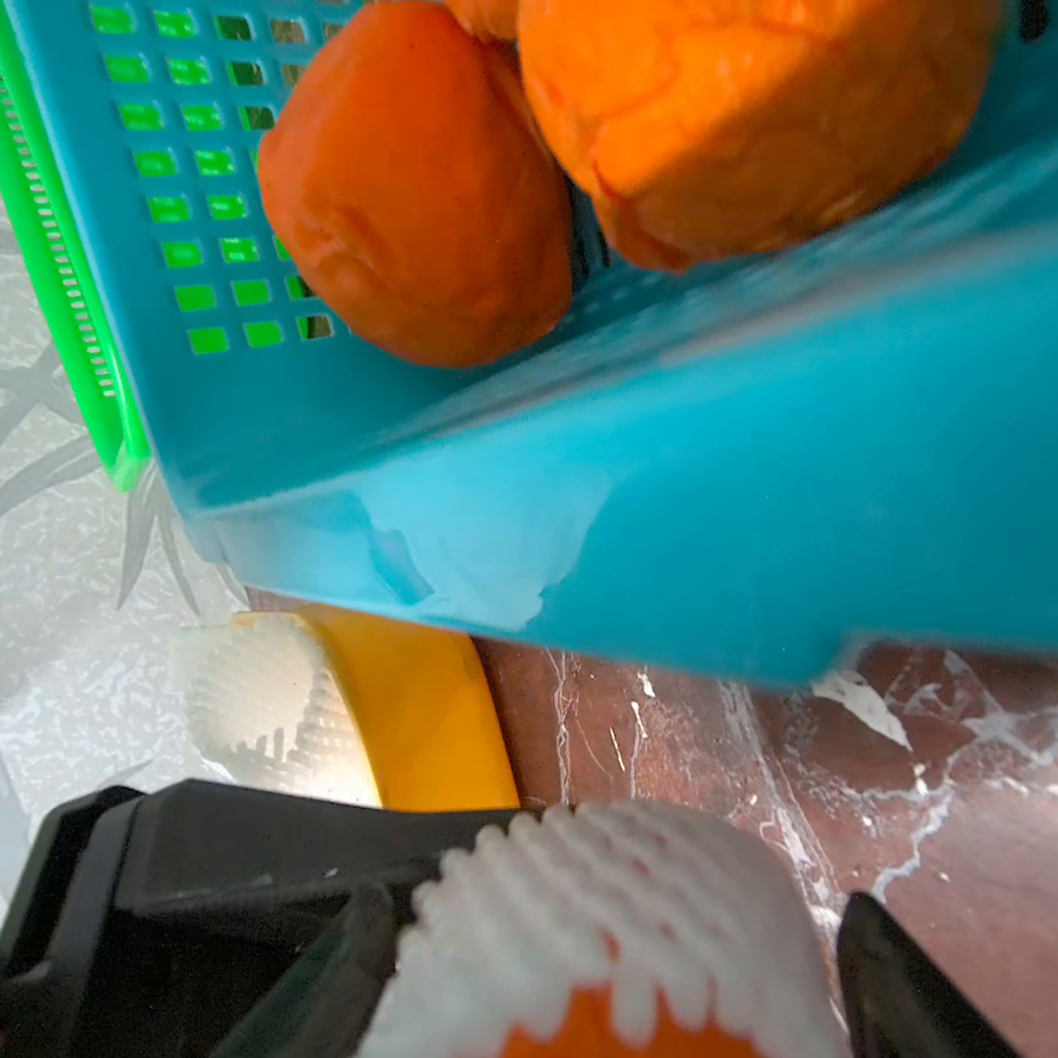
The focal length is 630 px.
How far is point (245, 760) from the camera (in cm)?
22.6
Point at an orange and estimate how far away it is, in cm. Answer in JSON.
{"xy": [737, 121], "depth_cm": 7.6}
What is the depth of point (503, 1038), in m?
0.070
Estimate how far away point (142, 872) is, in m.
0.105
